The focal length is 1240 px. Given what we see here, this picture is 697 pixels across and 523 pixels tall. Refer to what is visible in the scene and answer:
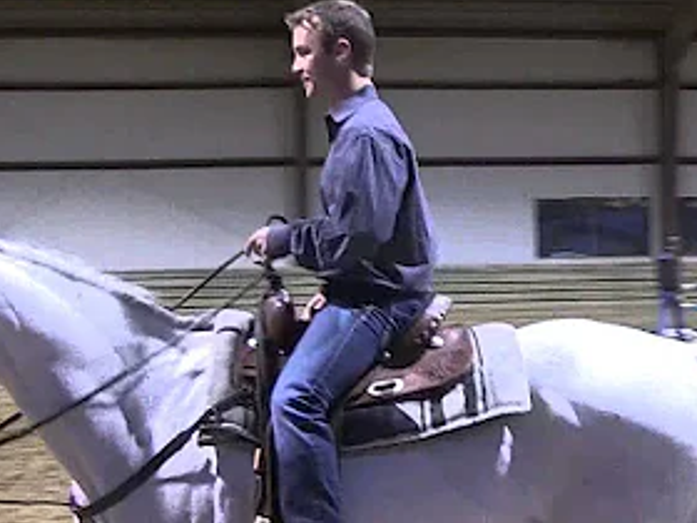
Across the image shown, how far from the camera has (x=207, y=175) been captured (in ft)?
62.2

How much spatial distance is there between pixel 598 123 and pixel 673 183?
148 cm

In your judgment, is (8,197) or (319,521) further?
(8,197)

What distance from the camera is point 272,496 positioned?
2.93 m

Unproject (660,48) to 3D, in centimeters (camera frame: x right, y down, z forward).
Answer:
(480, -330, 1889)

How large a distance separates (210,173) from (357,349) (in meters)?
16.2

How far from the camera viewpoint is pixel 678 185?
1886cm

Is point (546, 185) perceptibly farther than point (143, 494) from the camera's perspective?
Yes

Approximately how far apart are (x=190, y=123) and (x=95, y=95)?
4.47 ft

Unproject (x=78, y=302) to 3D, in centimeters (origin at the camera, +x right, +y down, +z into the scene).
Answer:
(-65, 10, 321)

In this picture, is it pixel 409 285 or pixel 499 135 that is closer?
pixel 409 285

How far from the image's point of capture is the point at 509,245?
752 inches

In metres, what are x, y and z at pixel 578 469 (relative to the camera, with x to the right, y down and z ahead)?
(0.59, 0.54, 3.14)

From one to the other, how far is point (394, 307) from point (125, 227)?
53.6 ft

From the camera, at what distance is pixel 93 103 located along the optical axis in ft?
62.2

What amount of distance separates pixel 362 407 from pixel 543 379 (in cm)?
49

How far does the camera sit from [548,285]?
18270 mm

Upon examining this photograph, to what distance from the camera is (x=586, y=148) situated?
62.2ft

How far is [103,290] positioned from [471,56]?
1630cm

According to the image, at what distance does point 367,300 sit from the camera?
303 cm

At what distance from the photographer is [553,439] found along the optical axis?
124 inches
